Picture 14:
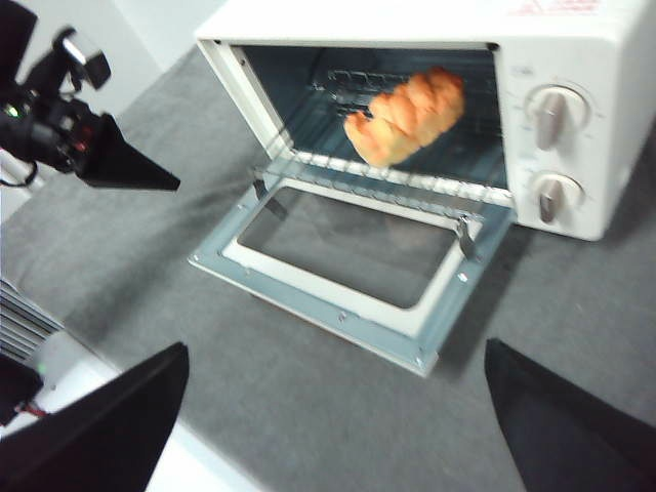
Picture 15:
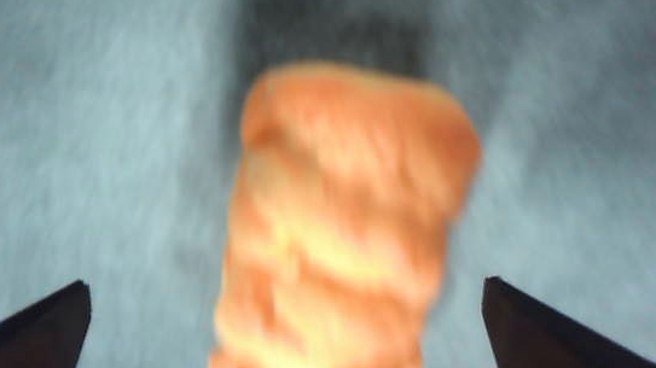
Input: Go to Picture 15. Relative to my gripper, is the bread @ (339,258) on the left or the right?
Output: right
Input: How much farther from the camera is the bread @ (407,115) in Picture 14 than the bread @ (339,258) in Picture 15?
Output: 26.8 cm
